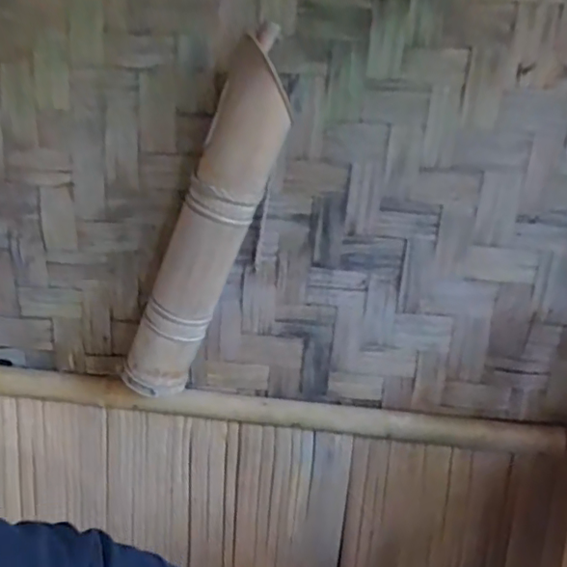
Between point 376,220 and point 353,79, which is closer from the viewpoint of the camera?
point 353,79

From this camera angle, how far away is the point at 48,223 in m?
0.702

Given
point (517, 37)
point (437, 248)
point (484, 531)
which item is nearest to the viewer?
point (517, 37)

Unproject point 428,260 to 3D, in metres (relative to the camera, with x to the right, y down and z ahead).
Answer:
(0.174, -0.027, 0.667)

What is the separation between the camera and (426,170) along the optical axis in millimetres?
631

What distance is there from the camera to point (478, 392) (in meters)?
0.708

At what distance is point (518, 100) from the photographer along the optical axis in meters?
0.596

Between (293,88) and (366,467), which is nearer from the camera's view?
(293,88)

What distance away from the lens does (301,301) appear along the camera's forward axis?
27.70 inches

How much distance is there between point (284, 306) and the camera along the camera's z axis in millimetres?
707

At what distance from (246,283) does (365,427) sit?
0.793ft

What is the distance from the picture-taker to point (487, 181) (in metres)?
0.629

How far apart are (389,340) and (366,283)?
0.082 m

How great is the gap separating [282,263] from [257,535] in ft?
1.252

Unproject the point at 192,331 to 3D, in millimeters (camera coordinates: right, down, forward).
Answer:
(-108, 57, 661)

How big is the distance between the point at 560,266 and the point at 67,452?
69.0 cm

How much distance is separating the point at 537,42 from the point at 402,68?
0.454 ft

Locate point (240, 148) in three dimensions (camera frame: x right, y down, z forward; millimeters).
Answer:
(-44, -139, 569)

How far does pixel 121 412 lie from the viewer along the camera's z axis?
75.7cm

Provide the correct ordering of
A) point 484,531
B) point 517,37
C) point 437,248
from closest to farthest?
point 517,37
point 437,248
point 484,531

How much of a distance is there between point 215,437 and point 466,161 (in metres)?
0.475

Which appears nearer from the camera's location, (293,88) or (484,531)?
(293,88)

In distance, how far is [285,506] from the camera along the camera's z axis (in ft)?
2.484
